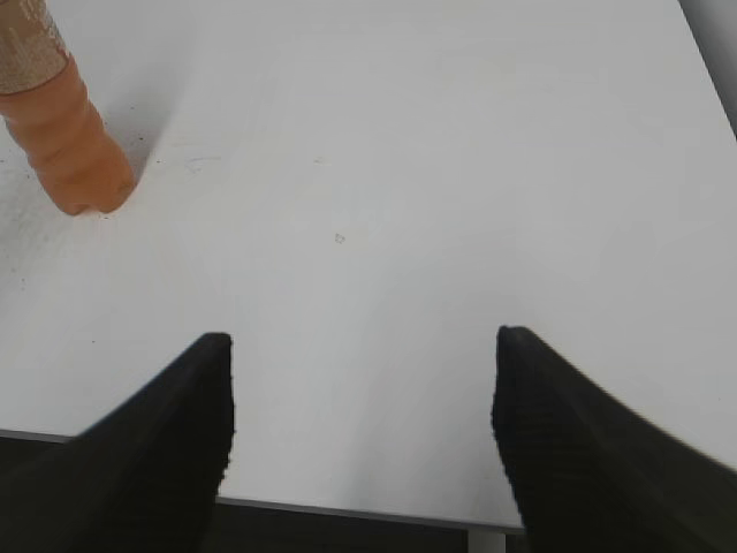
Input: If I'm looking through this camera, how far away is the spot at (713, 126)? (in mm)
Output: ~466 millimeters
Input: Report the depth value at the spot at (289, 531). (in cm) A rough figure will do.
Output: ~30 centimeters
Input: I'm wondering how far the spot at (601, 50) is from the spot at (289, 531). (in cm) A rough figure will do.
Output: ~48 centimeters
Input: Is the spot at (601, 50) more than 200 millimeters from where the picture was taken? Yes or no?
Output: yes
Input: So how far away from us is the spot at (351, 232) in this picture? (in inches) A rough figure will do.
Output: ~16 inches
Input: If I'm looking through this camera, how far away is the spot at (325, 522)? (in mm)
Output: ~299 millimeters
